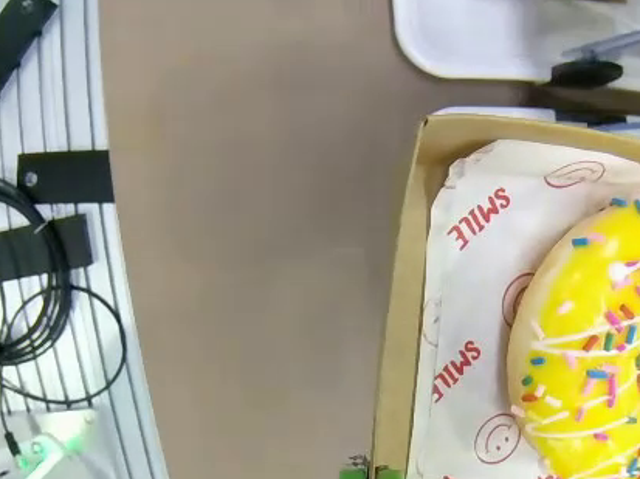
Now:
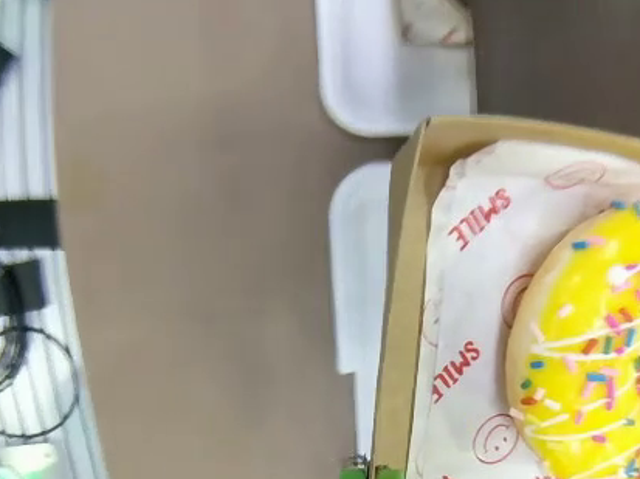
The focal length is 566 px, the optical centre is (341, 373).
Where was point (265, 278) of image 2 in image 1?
[337, 226]
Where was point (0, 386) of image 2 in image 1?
[41, 349]
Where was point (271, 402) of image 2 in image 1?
[341, 360]
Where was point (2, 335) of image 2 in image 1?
[43, 294]
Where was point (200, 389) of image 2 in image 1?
[264, 347]
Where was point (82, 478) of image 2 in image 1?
[128, 445]
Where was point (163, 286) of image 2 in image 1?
[225, 234]
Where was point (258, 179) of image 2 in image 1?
[329, 121]
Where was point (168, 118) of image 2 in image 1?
[231, 57]
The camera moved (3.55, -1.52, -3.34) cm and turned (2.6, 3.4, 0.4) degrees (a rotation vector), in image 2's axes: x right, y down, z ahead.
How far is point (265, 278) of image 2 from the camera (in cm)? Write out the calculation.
Match in image 1: (337, 226)
Lens distortion: small
Corrected for the turn = (337, 226) rotated by (-2.6, -3.4, -0.4) degrees = (303, 253)
Disparity in x = 303 - 265 = 38 px
Pixels from centre = 303 - 341 = -38 px
Depth = (focal length × move right - pixels from centre × move ahead) / disparity = (566 × 3.55 - (-38) × (-3.34)) / 38 = (2009.3 - 126.92) / 38 = 1882.38 / 38 = 49.5 cm
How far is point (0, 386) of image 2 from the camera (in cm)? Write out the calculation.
Match in image 1: (41, 349)
Lens distortion: too large to triangulate
Depth by eye ≈ 62.0 cm
